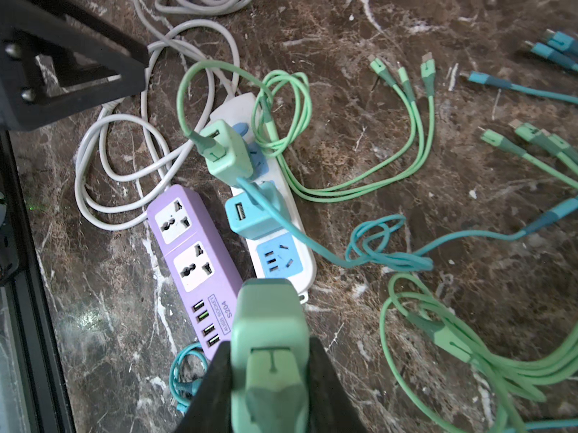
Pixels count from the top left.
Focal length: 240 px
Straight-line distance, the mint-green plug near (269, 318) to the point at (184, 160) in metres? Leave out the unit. 0.227
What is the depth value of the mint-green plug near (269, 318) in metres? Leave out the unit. 0.079
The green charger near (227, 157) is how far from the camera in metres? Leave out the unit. 0.180
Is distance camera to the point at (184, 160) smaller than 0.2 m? No
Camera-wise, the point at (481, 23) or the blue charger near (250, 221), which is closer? blue charger near (250, 221)
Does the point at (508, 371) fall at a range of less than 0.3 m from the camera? Yes
